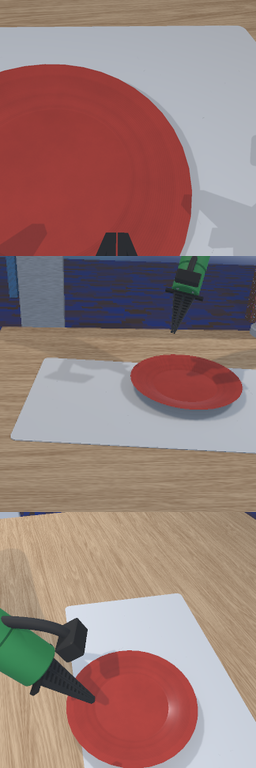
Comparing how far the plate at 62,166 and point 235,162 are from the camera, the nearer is the plate at 62,166.
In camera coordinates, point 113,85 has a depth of 24.4 cm.
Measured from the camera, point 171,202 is 18.7 cm away.
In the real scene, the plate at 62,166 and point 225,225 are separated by 15.0 cm, point to point.
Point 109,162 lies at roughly 20.9 cm from the camera.
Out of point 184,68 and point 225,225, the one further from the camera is point 184,68.
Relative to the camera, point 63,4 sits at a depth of 34.2 cm.
